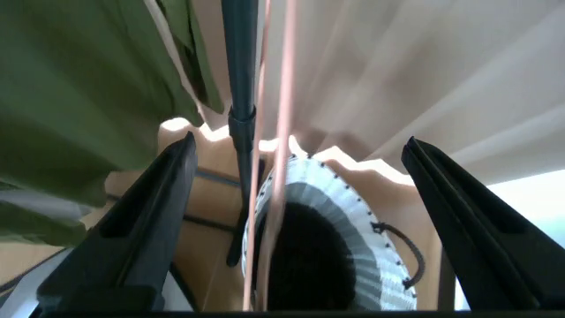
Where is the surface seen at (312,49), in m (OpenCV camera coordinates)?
(0.069, -0.232, 0.606)

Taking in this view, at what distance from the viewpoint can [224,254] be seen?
962 millimetres

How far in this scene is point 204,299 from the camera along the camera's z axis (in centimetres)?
92.7

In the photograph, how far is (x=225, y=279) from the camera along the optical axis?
94.7cm

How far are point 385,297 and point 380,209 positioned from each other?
0.457 meters

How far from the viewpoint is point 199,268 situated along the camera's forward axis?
943mm

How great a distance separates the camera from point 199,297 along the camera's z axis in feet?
3.038

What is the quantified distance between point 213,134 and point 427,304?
0.978 metres

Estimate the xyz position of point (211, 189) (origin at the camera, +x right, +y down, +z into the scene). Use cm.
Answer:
(-23.7, 10.5, 99.2)

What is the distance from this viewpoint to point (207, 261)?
0.950 meters

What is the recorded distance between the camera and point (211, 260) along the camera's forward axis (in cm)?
95.2

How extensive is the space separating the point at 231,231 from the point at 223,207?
3.47 inches

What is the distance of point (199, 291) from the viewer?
0.929 meters

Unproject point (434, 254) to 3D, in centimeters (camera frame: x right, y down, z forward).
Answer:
(56.8, 35.2, 104.6)

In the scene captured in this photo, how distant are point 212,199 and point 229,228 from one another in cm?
11.6

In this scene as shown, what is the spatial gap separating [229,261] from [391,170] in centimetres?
67.8

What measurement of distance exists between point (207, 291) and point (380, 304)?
555 millimetres

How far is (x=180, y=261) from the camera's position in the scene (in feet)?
3.082
